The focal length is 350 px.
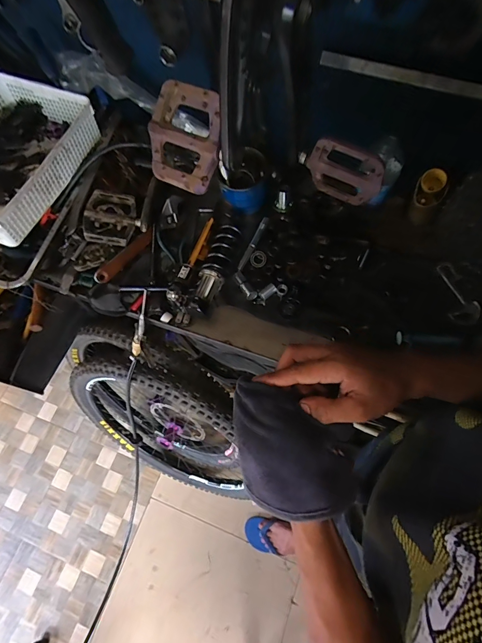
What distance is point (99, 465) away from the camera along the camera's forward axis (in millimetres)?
1449

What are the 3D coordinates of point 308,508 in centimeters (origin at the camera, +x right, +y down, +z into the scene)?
(6.5, 17.8, 33.9)

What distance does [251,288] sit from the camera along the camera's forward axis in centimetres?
66.3

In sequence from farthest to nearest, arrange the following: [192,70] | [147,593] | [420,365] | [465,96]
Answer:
[147,593] → [192,70] → [465,96] → [420,365]

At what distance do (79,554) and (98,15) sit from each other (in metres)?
1.594

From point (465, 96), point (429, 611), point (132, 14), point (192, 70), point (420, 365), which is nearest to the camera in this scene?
point (429, 611)

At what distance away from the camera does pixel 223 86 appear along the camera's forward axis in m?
0.316

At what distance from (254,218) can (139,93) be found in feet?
1.054

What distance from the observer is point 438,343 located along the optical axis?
23.28 inches

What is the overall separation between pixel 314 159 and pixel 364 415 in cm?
31.4

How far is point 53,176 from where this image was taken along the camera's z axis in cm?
65.9

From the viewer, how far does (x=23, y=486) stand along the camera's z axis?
1.444 metres

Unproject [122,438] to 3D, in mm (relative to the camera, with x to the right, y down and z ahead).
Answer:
(-435, 429, 1325)

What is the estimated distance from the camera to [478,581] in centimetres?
21.2

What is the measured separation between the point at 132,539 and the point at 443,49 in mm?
1608

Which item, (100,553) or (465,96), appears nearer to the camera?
(465,96)

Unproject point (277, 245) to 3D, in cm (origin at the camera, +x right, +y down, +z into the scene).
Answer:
(7.5, -15.5, 70.6)

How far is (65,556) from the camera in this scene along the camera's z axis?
1348 millimetres

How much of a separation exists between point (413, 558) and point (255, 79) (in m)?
0.453

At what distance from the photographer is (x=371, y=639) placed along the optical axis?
0.325 m

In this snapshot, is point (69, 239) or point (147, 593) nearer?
point (69, 239)

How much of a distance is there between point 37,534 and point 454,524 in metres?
1.597
